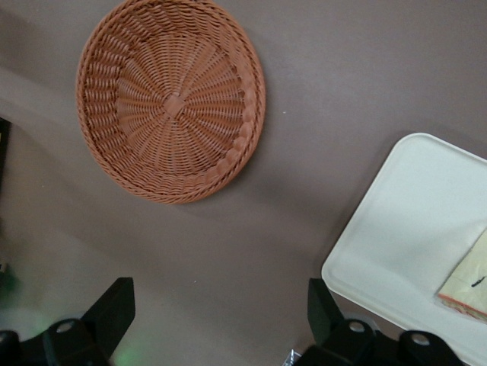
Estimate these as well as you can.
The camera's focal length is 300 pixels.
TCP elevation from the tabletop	306 millimeters
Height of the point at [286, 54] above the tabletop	0 millimeters
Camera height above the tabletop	449 millimeters
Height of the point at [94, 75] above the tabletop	44 millimeters
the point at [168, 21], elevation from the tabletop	25 millimeters
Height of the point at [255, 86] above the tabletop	52 millimeters
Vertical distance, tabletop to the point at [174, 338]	0 millimeters
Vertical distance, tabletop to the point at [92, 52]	56 millimeters
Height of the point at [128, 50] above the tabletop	16 millimeters
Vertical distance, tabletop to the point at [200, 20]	37 millimeters
